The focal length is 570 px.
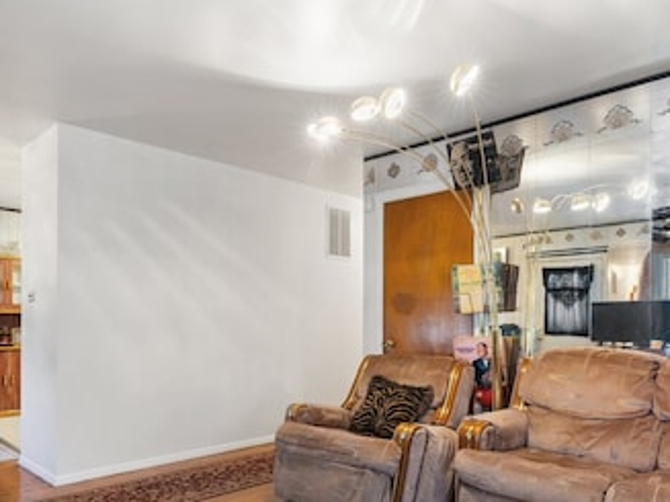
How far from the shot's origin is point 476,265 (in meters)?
3.96

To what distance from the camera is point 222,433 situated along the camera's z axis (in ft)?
15.5

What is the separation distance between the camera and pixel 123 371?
411cm

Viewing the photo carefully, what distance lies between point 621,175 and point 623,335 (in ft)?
3.05

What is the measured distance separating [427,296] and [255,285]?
5.36 feet

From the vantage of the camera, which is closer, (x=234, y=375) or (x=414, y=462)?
(x=414, y=462)

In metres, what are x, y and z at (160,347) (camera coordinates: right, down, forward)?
(-1.39, 0.77, 4.37)

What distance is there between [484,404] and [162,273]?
8.48 feet

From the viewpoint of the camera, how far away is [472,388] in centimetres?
353

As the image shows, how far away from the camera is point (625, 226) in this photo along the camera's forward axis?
137 inches

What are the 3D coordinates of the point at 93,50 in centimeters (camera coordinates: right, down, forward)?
(-127, -103, 304)

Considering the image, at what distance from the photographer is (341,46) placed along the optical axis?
121 inches

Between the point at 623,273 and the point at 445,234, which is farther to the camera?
the point at 445,234

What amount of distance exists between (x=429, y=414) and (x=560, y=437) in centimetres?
74

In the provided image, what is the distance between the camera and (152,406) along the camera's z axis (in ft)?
14.0

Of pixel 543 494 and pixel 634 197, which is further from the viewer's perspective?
pixel 634 197

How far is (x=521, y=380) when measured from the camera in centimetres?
341

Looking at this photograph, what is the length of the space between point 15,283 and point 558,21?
623 centimetres

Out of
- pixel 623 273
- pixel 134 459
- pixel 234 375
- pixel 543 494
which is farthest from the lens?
pixel 234 375

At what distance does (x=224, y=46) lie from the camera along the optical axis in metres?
3.05

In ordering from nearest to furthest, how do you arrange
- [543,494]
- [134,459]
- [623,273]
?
[543,494] < [623,273] < [134,459]

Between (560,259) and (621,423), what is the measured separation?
3.62 ft

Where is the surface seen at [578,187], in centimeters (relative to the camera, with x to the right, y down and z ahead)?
(147, -36, 369)
